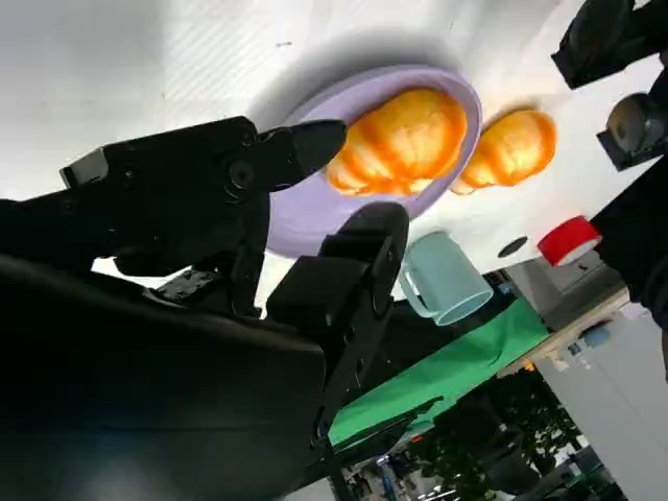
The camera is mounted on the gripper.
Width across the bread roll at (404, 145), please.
10.2 cm
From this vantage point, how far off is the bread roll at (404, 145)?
26.9 cm
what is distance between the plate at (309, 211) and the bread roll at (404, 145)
10.7 cm
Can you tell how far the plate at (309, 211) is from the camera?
34.5 cm
